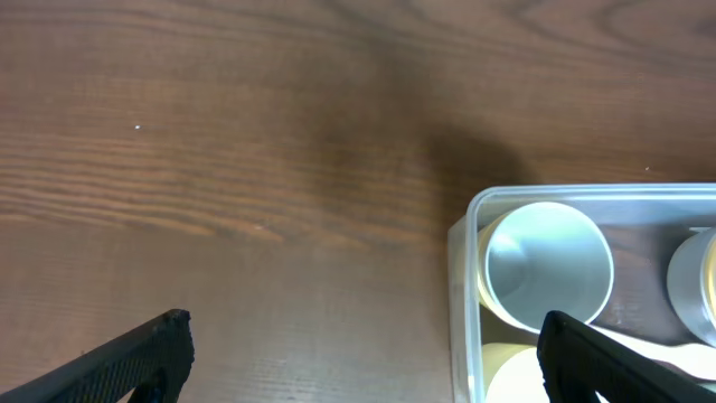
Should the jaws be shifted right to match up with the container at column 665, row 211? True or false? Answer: True.
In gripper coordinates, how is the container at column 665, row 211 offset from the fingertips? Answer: Right: 9.3 in / down: 2.1 in / forward: 7.0 in.
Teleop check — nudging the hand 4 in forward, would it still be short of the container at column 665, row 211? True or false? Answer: True.
